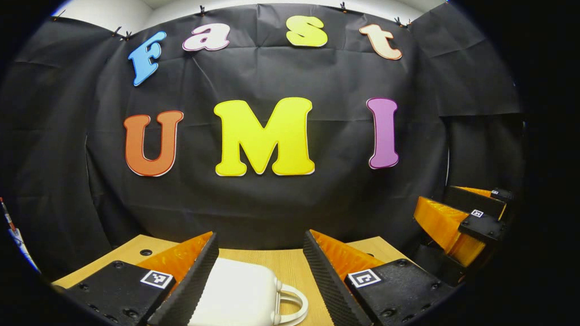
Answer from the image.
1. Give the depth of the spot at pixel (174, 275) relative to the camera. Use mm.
64
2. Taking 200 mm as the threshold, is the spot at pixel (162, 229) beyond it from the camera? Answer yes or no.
Yes
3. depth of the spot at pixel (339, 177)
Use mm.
616
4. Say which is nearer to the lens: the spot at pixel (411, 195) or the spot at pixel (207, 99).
spot at pixel (207, 99)
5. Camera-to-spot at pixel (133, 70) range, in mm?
497
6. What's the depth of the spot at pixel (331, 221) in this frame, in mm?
631
